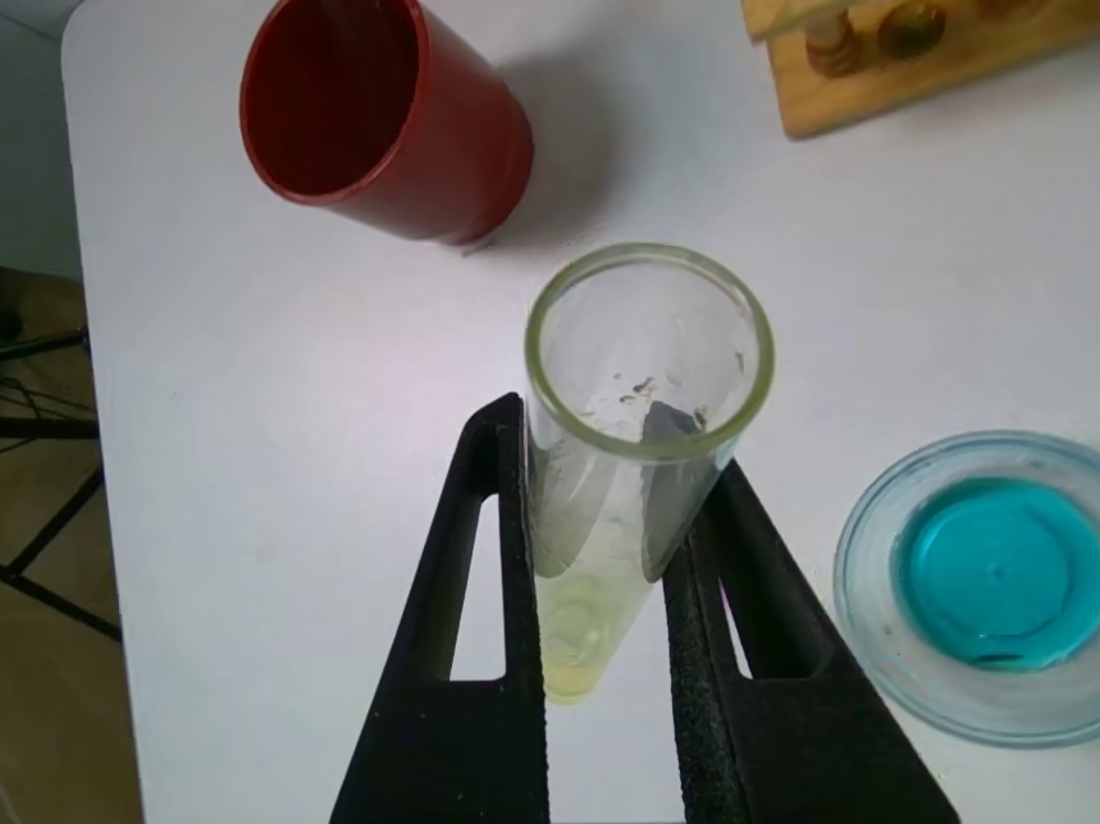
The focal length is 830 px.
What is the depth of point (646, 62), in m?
0.33
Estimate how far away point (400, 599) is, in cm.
37.5
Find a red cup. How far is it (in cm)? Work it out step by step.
Location: (372, 97)
Endpoints: (246, 66), (532, 159)
Span in pixels = √((532 − 246)² + (159 − 66)²) = 301 px
True span ≈ 11.2 cm
Depth = focal length × true span / span in pixels = 830 × 11.2 / 301 = 30.9 cm
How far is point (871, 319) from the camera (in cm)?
28.7
